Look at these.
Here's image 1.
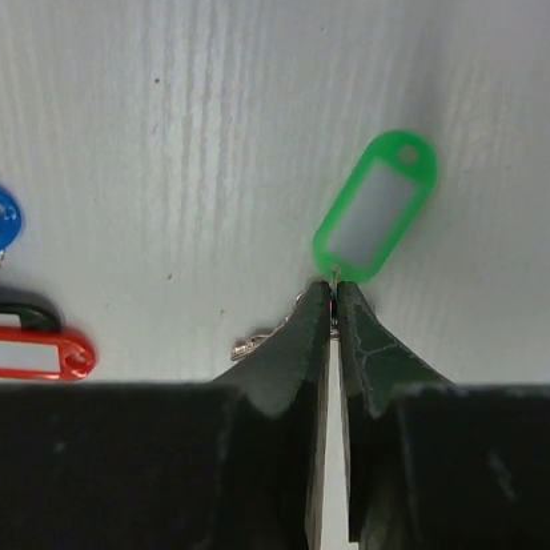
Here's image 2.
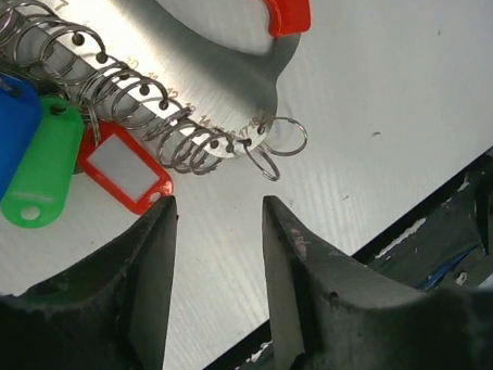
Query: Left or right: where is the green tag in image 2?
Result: left
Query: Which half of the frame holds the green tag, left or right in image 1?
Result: right
